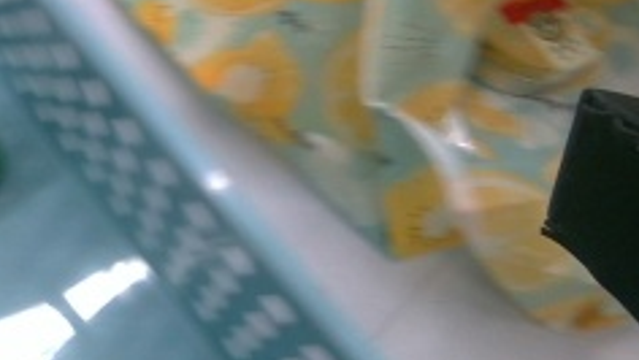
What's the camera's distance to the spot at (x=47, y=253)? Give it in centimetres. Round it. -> 19 centimetres
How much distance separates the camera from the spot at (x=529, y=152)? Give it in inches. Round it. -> 11 inches
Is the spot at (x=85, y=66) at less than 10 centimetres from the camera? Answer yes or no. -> no
